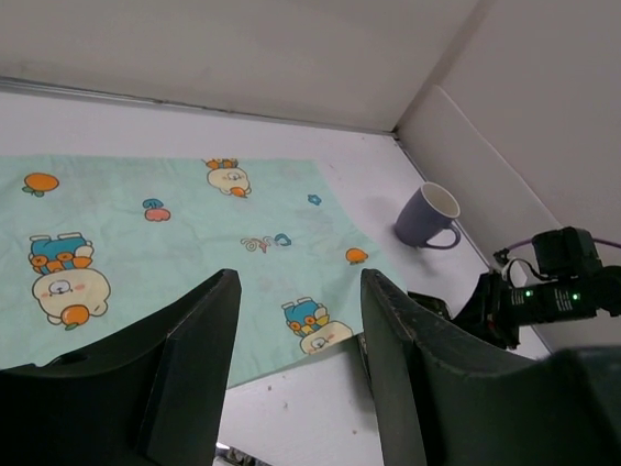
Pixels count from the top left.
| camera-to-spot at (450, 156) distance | 1008 mm |
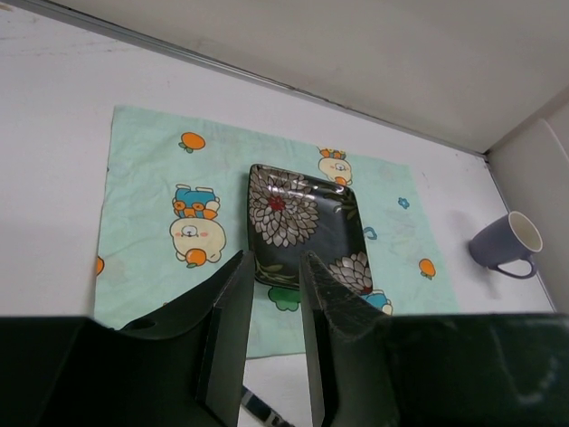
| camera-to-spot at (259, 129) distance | 608 mm |
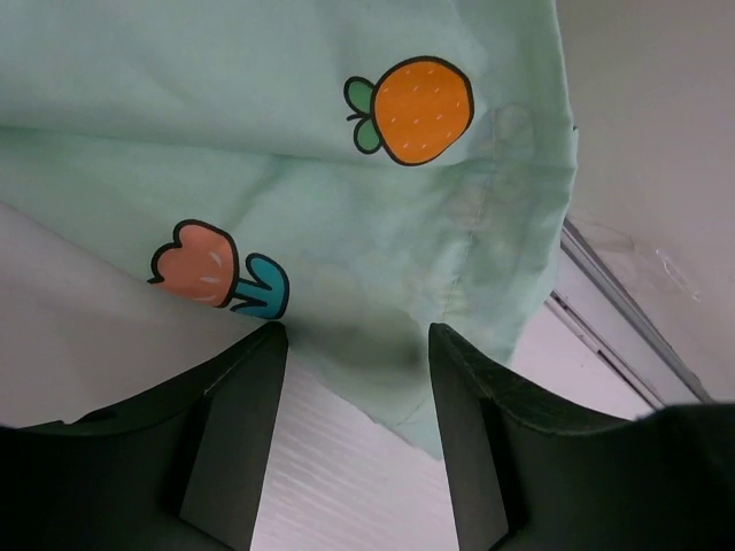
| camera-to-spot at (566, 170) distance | 137 mm |
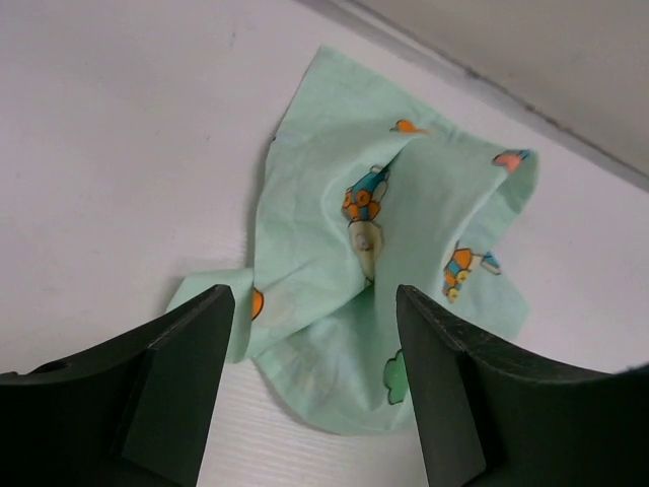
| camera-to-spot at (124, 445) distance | 72 mm |
